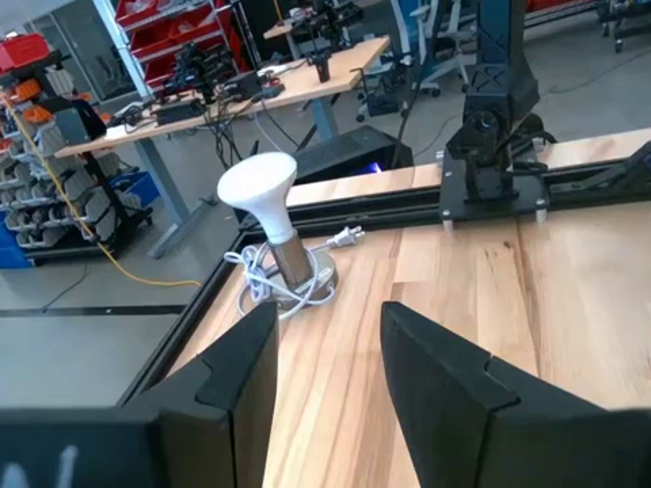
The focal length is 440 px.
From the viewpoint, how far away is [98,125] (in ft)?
7.796

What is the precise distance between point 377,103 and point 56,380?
194.3 cm

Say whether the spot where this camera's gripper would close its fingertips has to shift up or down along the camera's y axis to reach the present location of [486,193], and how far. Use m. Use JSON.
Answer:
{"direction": "up", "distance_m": 0.083}

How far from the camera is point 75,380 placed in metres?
1.946

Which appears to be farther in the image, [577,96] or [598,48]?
[598,48]

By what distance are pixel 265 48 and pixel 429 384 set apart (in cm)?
489.1

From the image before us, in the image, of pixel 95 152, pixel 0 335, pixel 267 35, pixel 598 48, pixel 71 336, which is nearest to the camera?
pixel 71 336

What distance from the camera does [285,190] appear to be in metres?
0.481

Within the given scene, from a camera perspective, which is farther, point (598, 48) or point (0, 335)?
point (598, 48)

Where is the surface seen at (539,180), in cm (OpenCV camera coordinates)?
(26.4, -7.8, 56.6)

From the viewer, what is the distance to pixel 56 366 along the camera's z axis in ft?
6.816

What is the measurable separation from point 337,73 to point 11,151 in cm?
207.4

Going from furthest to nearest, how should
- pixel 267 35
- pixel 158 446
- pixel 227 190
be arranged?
pixel 267 35, pixel 227 190, pixel 158 446

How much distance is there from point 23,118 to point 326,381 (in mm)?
2668

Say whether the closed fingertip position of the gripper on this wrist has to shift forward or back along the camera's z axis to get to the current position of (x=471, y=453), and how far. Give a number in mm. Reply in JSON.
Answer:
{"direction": "back", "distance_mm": 44}

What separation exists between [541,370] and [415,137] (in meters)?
2.862

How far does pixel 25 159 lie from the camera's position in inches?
98.42

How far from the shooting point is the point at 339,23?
2.415 metres

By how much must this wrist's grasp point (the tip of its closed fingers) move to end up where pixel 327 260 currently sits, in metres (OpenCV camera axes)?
(0.000, 0.002, 0.461)

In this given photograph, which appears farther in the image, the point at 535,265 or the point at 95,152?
the point at 95,152

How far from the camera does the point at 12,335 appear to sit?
7.979ft

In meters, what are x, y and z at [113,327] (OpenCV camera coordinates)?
(-1.118, 0.439, 2.224)

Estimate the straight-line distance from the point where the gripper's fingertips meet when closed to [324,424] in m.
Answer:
0.315

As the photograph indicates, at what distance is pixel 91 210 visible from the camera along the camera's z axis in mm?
2726

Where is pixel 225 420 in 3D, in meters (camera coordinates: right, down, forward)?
(-0.013, 0.022, 0.055)

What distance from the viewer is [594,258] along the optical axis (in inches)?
18.51

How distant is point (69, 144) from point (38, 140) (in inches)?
6.64
